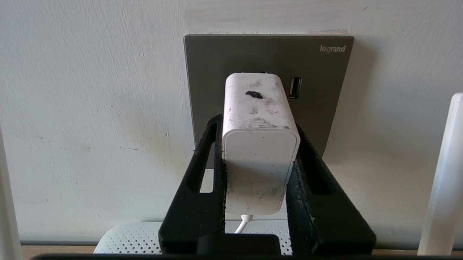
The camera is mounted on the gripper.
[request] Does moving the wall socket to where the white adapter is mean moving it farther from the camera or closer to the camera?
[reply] closer
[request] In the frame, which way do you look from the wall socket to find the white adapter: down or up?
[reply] down
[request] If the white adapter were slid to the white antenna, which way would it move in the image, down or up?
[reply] down
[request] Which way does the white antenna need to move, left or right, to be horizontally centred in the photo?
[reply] left
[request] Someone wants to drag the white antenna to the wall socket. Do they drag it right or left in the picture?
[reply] left
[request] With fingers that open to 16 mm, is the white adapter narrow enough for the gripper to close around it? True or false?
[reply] false
